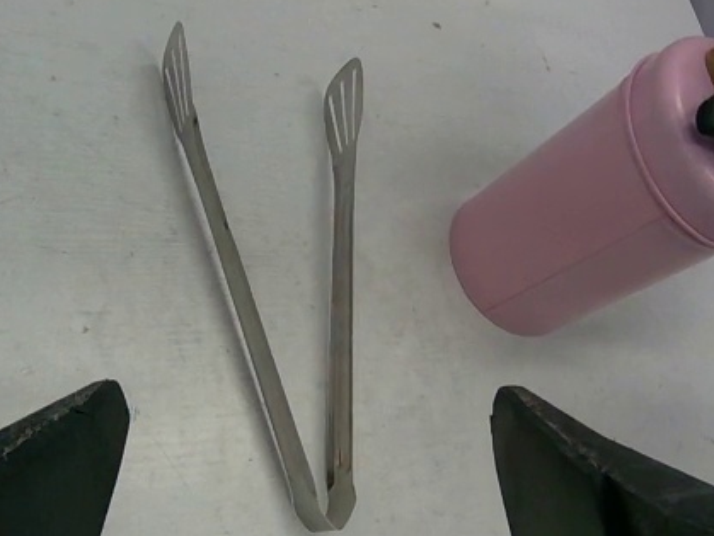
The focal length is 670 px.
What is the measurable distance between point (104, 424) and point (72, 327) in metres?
0.183

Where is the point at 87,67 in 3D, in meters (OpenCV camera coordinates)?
(-0.145, -0.108, 0.362)

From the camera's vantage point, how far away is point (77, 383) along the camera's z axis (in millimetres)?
293

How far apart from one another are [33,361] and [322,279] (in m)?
0.159

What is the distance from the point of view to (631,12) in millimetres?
690

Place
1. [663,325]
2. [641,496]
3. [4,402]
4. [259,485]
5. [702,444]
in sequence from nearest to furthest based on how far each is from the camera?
[641,496]
[4,402]
[259,485]
[702,444]
[663,325]

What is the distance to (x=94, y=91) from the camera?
35.8 cm

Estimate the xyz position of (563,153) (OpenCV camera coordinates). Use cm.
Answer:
(10.4, -5.7, 34.8)

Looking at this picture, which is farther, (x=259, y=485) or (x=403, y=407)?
(x=403, y=407)

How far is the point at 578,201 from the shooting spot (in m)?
0.344

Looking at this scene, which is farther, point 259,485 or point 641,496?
point 259,485

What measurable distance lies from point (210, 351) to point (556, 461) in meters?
0.248

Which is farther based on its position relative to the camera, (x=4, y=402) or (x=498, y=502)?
(x=498, y=502)

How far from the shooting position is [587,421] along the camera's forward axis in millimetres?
438

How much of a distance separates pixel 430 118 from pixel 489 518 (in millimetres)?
270

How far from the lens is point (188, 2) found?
41.5cm

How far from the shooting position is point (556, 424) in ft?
0.379

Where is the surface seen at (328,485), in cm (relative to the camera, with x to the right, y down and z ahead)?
(-1.5, 11.0, 33.0)

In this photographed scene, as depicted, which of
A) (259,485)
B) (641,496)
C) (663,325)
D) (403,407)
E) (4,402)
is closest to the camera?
(641,496)

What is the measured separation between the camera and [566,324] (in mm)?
429

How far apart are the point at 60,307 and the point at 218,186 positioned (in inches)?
4.40

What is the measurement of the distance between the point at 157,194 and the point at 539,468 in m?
0.283

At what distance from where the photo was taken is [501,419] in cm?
14.1
